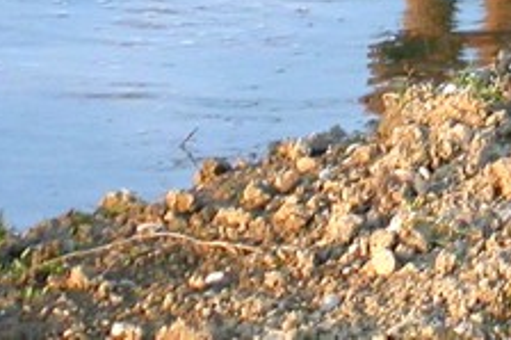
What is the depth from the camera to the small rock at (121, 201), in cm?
580.9
